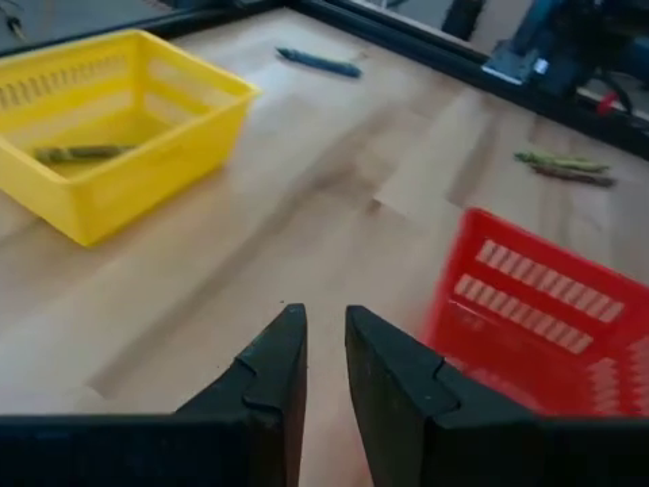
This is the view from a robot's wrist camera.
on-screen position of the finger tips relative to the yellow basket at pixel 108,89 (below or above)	below
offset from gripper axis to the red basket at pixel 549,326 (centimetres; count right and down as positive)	(13.6, 7.0)
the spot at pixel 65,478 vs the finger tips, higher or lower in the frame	lower
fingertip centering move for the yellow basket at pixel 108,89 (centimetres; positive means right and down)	(-13.7, -5.5)
